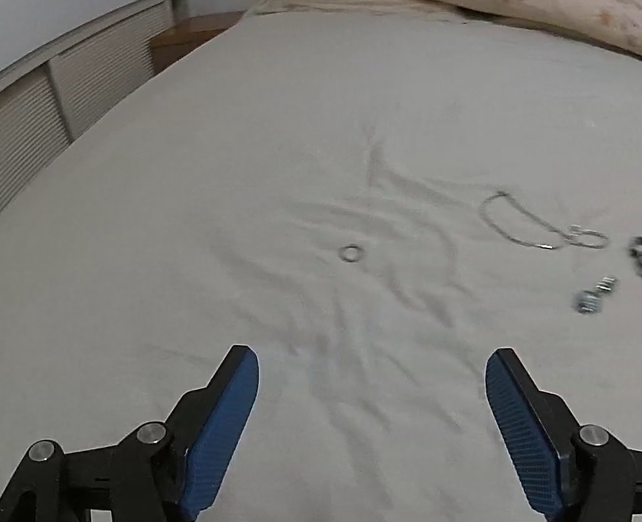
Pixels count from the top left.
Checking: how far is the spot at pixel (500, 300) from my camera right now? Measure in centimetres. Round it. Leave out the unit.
33

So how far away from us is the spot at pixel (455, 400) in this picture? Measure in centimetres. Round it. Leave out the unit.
27

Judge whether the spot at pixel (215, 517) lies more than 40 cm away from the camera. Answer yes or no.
no

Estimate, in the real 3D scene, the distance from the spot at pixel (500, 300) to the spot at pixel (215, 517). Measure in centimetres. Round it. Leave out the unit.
28

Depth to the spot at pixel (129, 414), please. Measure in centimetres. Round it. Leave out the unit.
28

